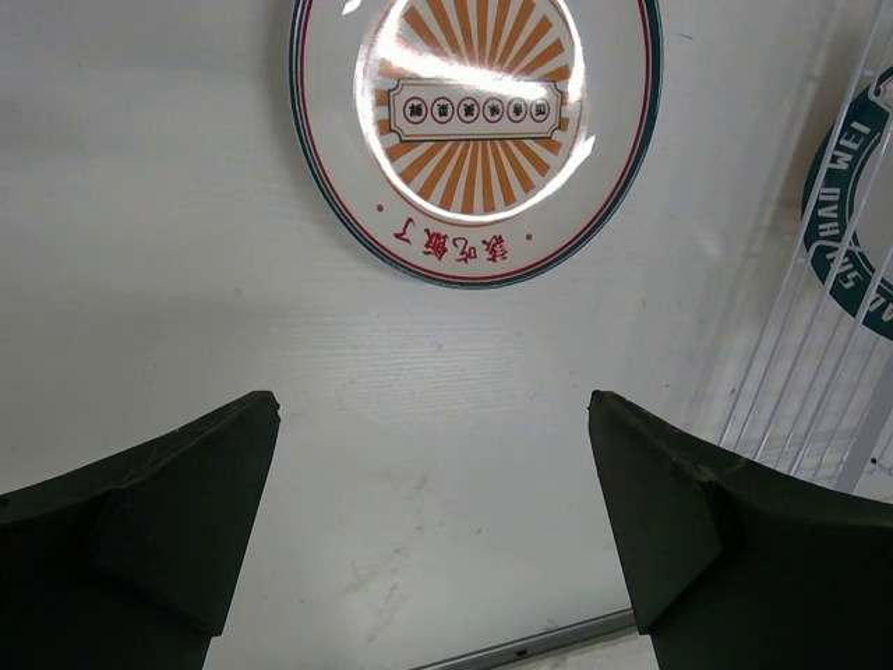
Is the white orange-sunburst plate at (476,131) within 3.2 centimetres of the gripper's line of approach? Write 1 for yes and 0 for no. 1
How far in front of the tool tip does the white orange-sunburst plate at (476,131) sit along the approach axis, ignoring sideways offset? 6 inches
